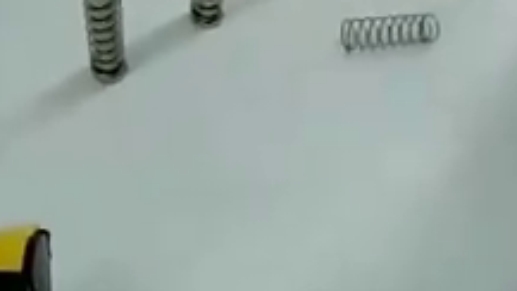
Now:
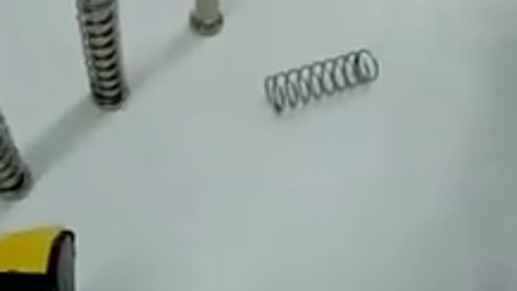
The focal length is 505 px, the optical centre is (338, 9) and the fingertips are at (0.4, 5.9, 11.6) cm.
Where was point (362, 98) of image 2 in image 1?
[422, 56]
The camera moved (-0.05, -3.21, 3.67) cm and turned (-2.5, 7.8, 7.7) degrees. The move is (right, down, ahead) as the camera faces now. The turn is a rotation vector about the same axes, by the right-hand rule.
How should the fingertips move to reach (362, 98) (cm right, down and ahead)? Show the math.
Match in image 1: (422, 56)
Lens distortion: small
With the camera's turn undone = (422, 56) rotated by (2.5, -7.8, -7.7) degrees = (357, 26)
Disparity in y = 26 − 98 = -72 px
Pixels from centre = 26 − 9 = 17 px
Depth = (focal length × move down − pixels from centre × move ahead) ÷ disparity = (505 × (-3.21) − 17 × 3.67) ÷ (-72) = (-1621.05 − 62.39) ÷ (-72) = -1683.44 ÷ (-72) = 23.4 cm
Right of the camera = (x − centre x) × depth ÷ focal length = (362 − 338) × 23.4 ÷ 505 = 1.1 cm
Down from the camera = (y − centre y) × depth ÷ focal length = (98 − 9) × 23.4 ÷ 505 = 4.1 cm
From the fingertips = (right, down, depth) − fingertips = (1.1, 4.1, 23.4) − (0.4, 5.9, 11.6) = (0.7, -1.8, 11.8) cm
If I closed now, would that point be between the fingertips? no
